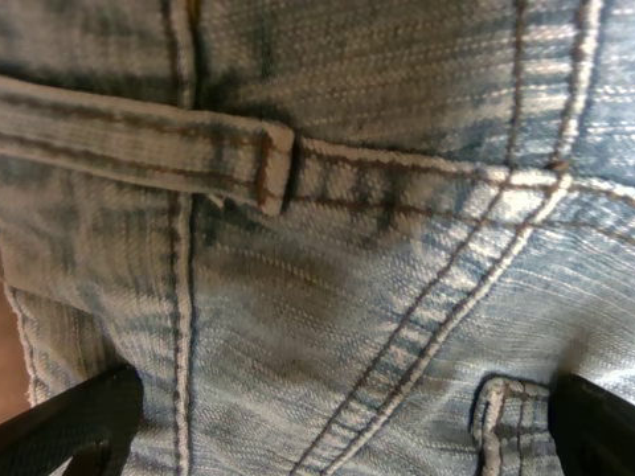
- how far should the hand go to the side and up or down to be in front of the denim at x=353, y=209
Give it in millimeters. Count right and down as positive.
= [2, -43]
